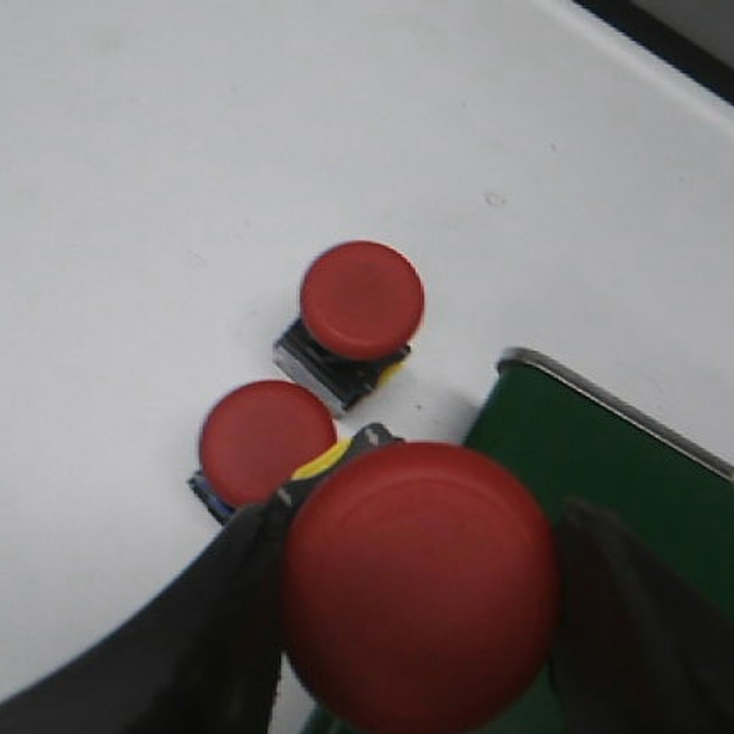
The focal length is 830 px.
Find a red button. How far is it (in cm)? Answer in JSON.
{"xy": [418, 588], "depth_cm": 11.1}
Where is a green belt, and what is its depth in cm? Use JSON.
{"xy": [731, 556], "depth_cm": 25.8}
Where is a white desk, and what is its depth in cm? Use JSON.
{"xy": [82, 223], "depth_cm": 31.4}
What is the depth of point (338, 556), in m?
0.112
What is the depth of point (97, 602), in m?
0.278
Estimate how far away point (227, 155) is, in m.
0.336
